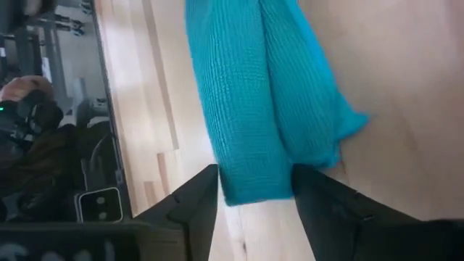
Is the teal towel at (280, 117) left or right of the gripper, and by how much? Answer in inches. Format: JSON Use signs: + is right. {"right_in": 0.4}
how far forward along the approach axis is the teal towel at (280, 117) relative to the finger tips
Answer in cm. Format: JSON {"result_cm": 0.7}
